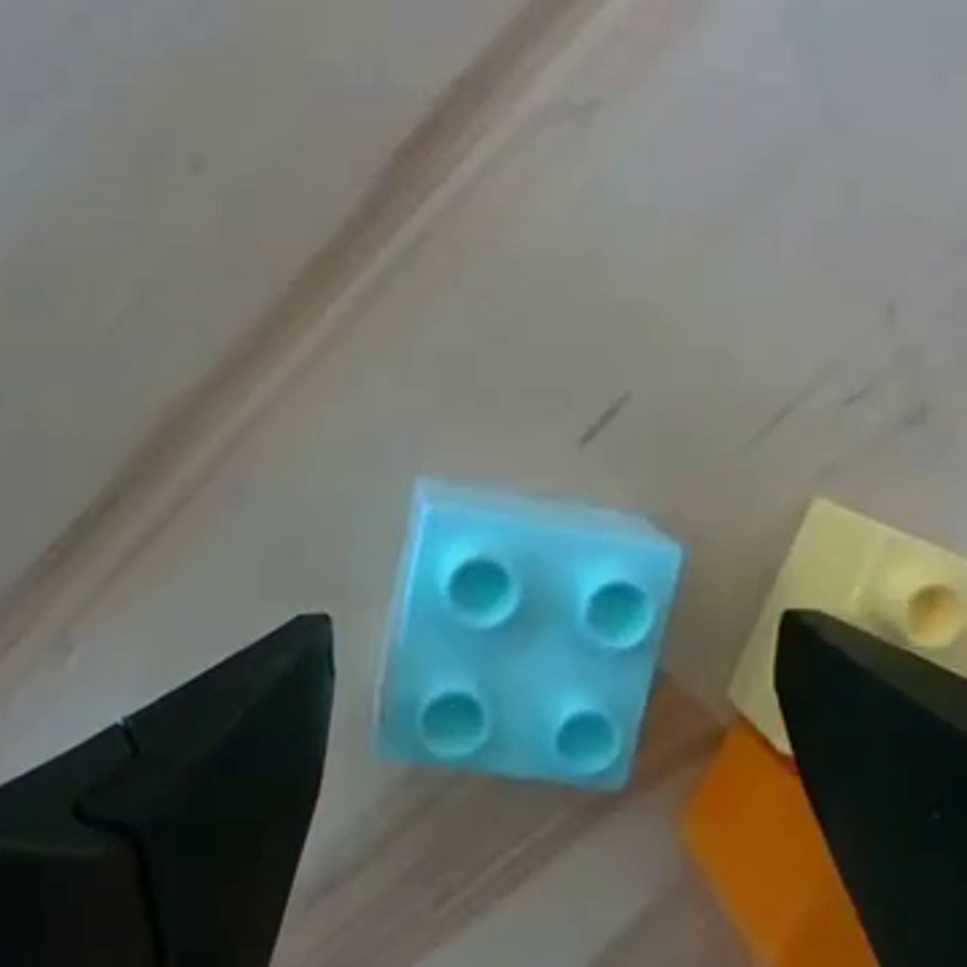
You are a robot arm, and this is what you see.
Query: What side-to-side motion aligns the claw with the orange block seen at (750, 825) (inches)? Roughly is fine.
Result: right by 1
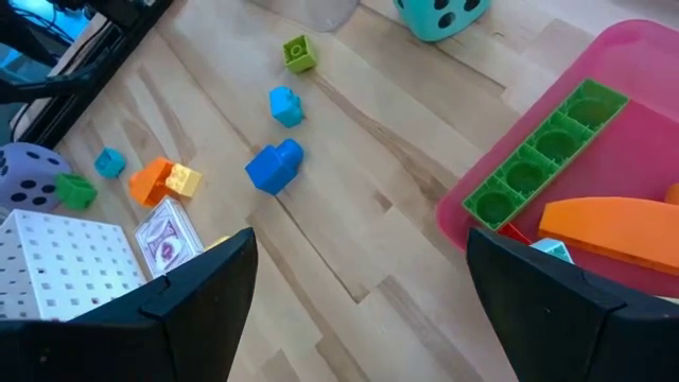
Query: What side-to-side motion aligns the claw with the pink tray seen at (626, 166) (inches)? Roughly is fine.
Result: right by 8
